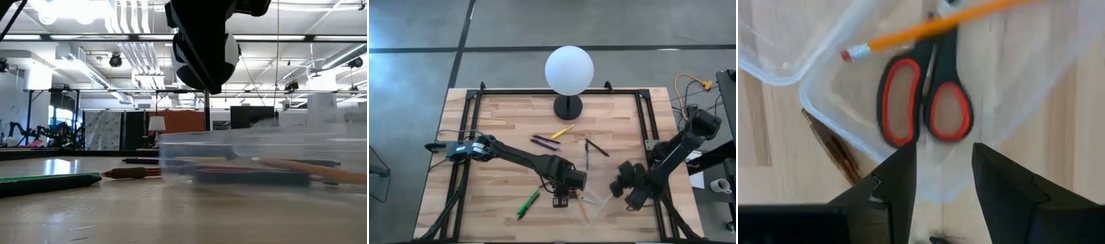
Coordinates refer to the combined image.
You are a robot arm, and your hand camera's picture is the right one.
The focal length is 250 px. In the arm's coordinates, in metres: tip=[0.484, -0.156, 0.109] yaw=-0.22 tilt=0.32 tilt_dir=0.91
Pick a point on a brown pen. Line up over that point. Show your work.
Brown pen: at (833, 149)
Spot straight below the gripper: (920, 127)
Error right in the image ≈ -0.068 m
Error up in the image ≈ -0.017 m
Image right, in the arm's axes = (cos(yaw), sin(yaw)) = (cos(-0.22), sin(-0.22)) = (0.976, -0.218)
Image up, in the arm's axes = (-sin(yaw), cos(yaw)) = (0.218, 0.976)
Move = error right × image right + error up × image up = -0.068 × (0.976, -0.218) + (-0.017) × (0.218, 0.976) = (-0.070, -0.002) m
Goal = tip + move = (0.484, -0.156) + (-0.070, -0.002) = (0.414, -0.158) m
Distance to move = √((-0.070)² + (-0.002)²) = 0.070 m
Lined up to begin with (within 0.02 m)? 0.070 ≥ 0.02, so no
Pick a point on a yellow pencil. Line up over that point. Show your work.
Yellow pencil: at (959, 17)
Spot straight below the gripper: (920, 127)
Error right in the image ≈ 0.029 m
Error up in the image ≈ 0.085 m
Image right, in the arm's axes = (cos(yaw), sin(yaw)) = (cos(-0.22), sin(-0.22)) = (0.976, -0.218)
Image up, in the arm's axes = (-sin(yaw), cos(yaw)) = (0.218, 0.976)
Move = error right × image right + error up × image up = 0.029 × (0.976, -0.218) + 0.085 × (0.218, 0.976) = (0.047, 0.077) m
Goal = tip + move = (0.484, -0.156) + (0.047, 0.077) = (0.531, -0.079) m
Distance to move = √(0.047² + 0.077²) = 0.090 m
Lined up to begin with (within 0.02 m)? 0.090 ≥ 0.02, so no
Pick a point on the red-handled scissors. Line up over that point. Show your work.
Red-handled scissors: at (925, 100)
Spot straight below the gripper: (920, 127)
Error right in the image ≈ 0.003 m
Error up in the image ≈ 0.021 m
Image right, in the arm's axes = (cos(yaw), sin(yaw)) = (cos(-0.22), sin(-0.22)) = (0.976, -0.218)
Image up, in the arm's axes = (-sin(yaw), cos(yaw)) = (0.218, 0.976)
Move = error right × image right + error up × image up = 0.003 × (0.976, -0.218) + 0.021 × (0.218, 0.976) = (0.008, 0.020) m
Goal = tip + move = (0.484, -0.156) + (0.008, 0.020) = (0.492, -0.136) m
Distance to move = √(0.008² + 0.020²) = 0.022 m
Lined up to begin with (within 0.02 m)? 0.022 ≥ 0.02, so no
